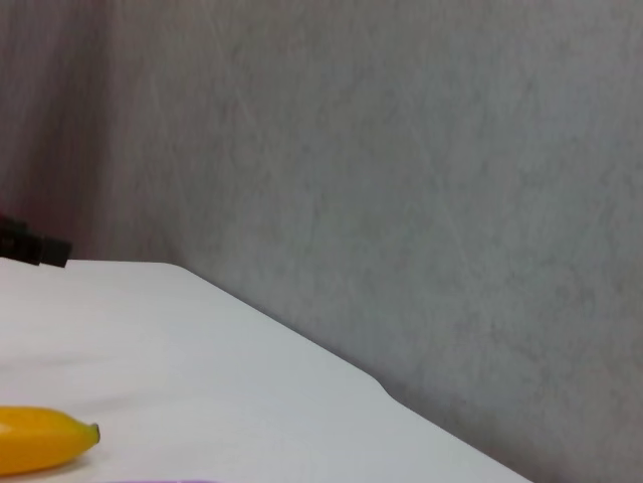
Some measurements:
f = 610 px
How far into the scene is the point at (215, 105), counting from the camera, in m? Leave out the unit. 0.958
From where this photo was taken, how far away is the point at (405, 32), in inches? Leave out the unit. 28.2
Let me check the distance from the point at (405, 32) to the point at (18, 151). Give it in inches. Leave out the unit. 44.9
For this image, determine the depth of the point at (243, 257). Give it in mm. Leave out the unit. 906
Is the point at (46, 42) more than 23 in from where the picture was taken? Yes
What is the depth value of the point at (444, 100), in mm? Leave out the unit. 678
